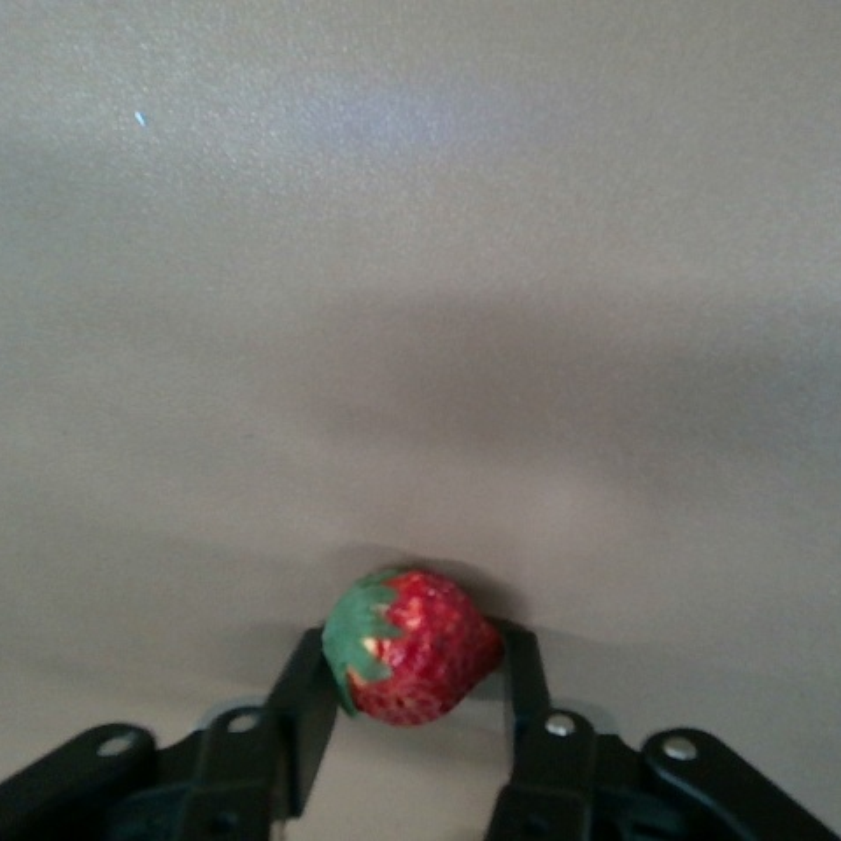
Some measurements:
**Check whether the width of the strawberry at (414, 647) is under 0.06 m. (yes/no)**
yes

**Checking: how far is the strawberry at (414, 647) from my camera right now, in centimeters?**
13.4 cm, roughly.

